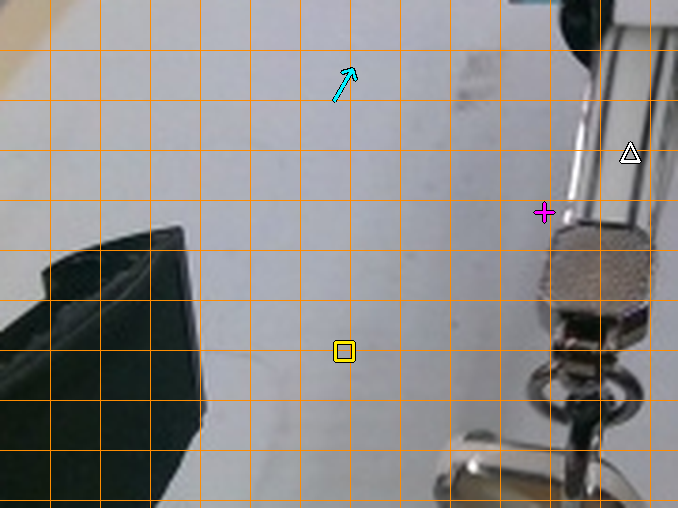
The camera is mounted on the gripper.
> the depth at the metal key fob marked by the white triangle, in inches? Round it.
Maybe 6 in.
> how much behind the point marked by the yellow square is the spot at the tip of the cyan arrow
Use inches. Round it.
About 5 in further away.
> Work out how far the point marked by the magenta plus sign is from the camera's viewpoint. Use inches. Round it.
15 in, roughly.
